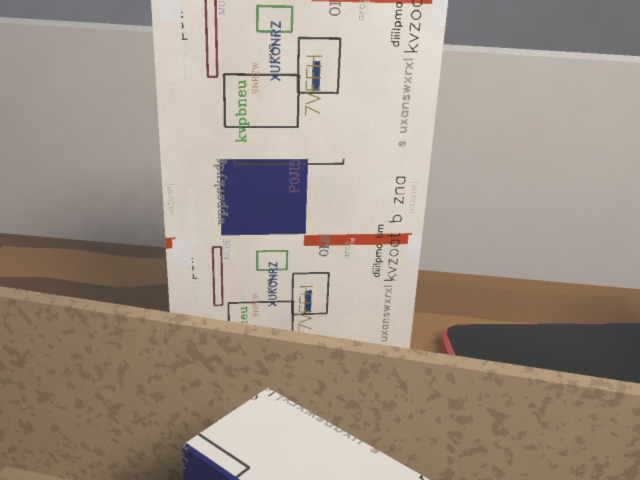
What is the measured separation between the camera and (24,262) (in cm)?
40.5

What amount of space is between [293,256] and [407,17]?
3.28 inches

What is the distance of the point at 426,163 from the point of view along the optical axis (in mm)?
234

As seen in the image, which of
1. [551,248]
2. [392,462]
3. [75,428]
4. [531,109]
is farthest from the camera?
[551,248]

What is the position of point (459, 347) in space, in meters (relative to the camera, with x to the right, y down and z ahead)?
(0.063, 0.049, 0.332)

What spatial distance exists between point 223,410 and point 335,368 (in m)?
0.041

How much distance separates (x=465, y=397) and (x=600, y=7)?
358.6 cm

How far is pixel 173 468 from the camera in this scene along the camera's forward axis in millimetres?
246

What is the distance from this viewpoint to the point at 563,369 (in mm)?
320

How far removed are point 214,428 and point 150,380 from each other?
6.6 centimetres

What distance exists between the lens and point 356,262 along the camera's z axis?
24.7 centimetres

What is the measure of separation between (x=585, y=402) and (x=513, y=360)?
0.125 metres

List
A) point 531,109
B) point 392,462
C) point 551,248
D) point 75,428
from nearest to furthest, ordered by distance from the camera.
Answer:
point 392,462
point 75,428
point 531,109
point 551,248

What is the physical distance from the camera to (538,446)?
0.211 meters

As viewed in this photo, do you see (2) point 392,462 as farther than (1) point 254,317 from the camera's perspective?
No

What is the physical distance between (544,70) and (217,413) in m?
0.338

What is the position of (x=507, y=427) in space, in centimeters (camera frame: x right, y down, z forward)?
(5.4, 5.4, 21.0)

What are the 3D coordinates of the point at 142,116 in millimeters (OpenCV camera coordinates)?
(-124, -86, 514)

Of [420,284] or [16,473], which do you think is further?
[420,284]

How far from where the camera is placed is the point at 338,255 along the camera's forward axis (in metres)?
0.245

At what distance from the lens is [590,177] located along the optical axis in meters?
0.496

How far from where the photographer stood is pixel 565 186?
0.501 m
